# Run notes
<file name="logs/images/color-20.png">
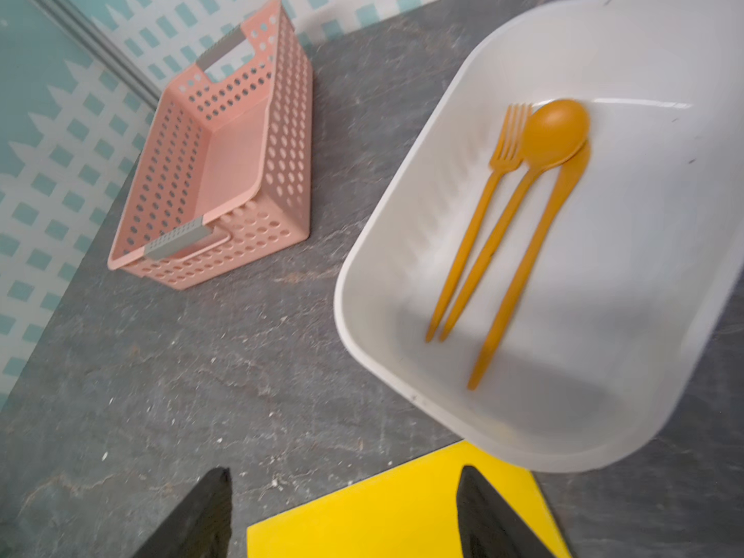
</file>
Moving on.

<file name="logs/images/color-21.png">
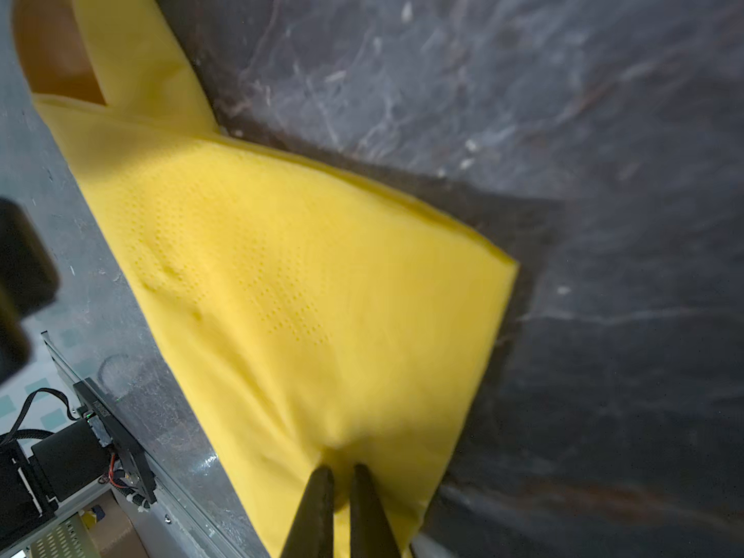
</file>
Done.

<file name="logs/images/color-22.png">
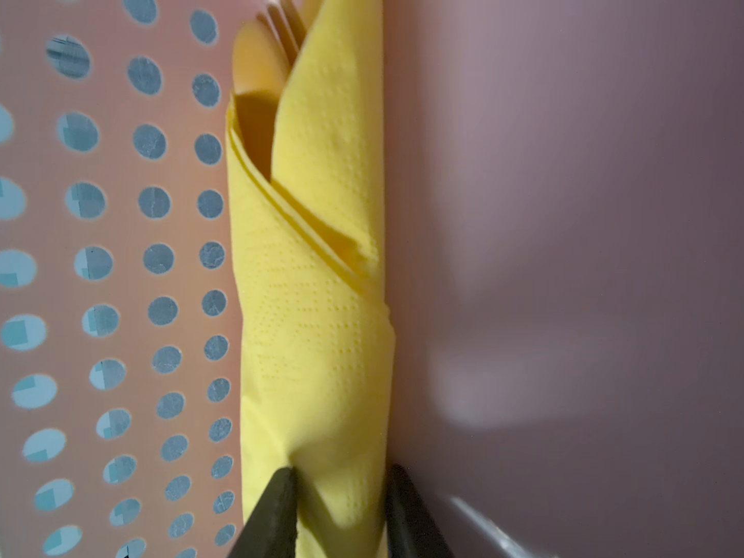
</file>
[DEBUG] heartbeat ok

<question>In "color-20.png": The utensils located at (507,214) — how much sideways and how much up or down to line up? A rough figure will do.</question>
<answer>Right by 0.12 metres; up by 0.03 metres.</answer>
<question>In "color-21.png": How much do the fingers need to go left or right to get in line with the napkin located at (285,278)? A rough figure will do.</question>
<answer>Left by 0.01 metres.</answer>
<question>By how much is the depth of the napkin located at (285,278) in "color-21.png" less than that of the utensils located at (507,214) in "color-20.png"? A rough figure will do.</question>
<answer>0.16 metres.</answer>
